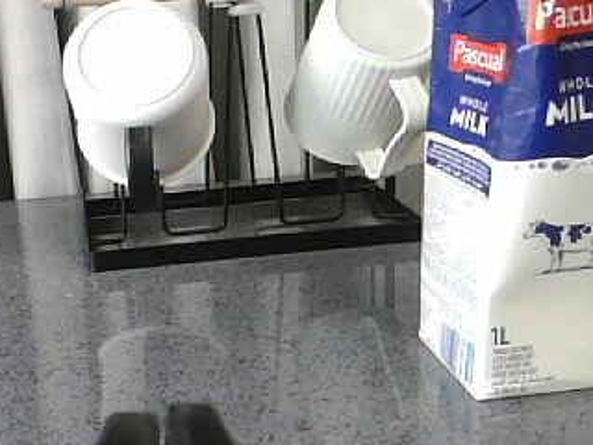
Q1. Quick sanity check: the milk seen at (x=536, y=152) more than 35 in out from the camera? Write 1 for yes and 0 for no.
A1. 0

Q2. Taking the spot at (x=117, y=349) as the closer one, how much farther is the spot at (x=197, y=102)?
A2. I'd say 3.3 in.

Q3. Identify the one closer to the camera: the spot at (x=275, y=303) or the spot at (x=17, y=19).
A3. The spot at (x=275, y=303) sits closer.

